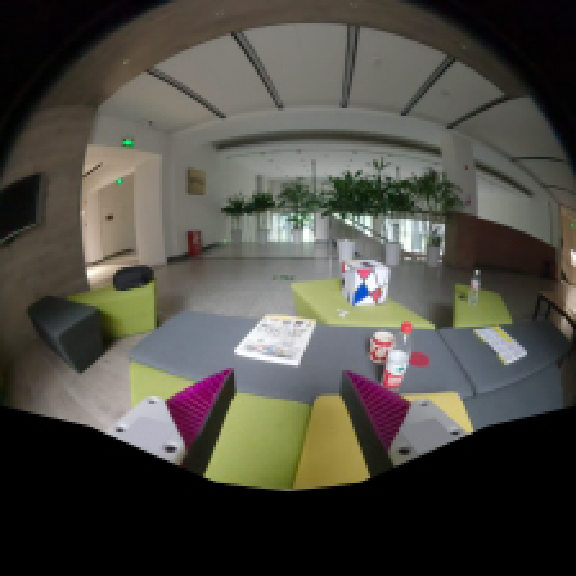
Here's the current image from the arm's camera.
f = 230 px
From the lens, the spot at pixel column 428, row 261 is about 3804 mm away.
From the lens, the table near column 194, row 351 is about 810 mm away.
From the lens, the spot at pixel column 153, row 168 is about 3684 mm away.
